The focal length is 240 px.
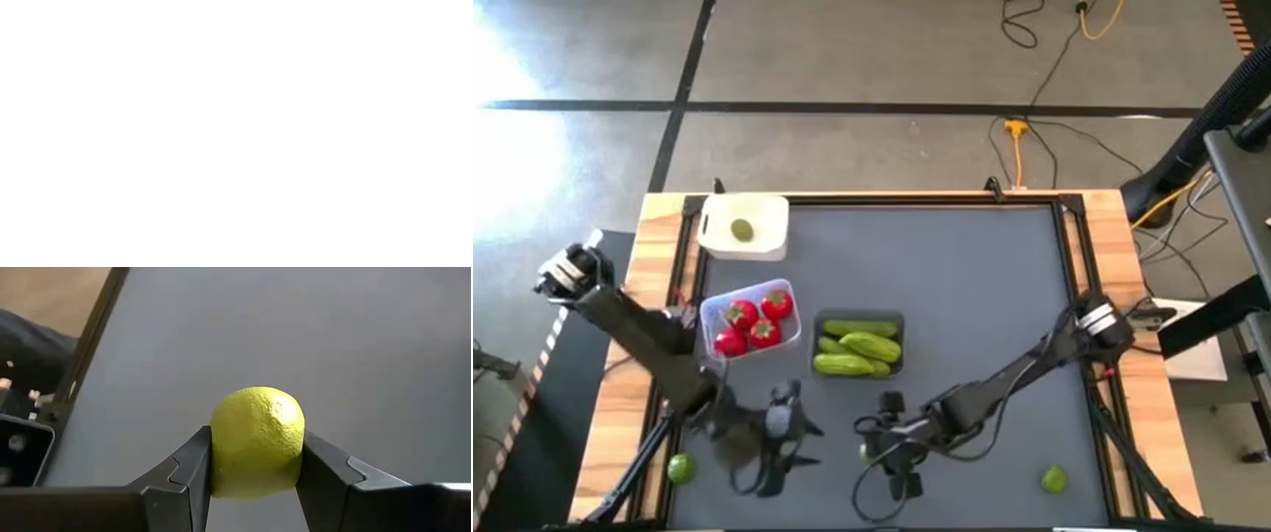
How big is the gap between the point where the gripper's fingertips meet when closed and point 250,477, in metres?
0.027

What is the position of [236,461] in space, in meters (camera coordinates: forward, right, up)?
(0.082, 0.000, -0.021)

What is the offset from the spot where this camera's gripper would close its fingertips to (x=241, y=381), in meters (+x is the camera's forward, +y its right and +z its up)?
(0.070, -0.006, 0.032)

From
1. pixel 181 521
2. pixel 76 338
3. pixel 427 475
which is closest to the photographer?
pixel 181 521

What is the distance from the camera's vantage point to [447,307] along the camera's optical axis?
18.9cm

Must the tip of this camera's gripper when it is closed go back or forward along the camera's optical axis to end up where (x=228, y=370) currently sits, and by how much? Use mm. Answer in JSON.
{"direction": "forward", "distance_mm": 73}

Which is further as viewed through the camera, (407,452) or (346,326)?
(346,326)

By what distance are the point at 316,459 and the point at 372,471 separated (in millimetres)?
15

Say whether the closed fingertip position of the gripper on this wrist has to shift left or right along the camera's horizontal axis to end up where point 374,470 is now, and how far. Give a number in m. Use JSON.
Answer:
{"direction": "right", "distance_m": 0.028}

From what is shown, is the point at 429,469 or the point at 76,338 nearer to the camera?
the point at 429,469

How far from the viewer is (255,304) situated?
20.2 centimetres

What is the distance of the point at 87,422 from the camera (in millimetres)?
176

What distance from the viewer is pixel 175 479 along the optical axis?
0.061m

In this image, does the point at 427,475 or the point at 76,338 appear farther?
the point at 76,338

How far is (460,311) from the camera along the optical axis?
7.37 inches

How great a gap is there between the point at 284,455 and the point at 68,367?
0.192 metres

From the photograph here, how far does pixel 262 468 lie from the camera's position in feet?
0.269

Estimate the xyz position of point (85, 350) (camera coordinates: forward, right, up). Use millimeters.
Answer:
(196, -124, 40)

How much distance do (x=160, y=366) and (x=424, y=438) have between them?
194 mm

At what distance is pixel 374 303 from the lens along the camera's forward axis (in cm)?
19.5

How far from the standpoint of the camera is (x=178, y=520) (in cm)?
5.5

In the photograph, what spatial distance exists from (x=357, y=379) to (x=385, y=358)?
2.9 centimetres

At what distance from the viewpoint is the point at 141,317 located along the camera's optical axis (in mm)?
205

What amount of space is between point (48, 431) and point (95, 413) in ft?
0.107

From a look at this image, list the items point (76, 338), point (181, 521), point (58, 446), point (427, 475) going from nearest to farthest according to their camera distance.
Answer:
point (181, 521)
point (427, 475)
point (58, 446)
point (76, 338)

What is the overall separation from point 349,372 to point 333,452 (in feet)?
0.387

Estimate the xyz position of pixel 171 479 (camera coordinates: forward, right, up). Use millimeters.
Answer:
(61, -17, -21)
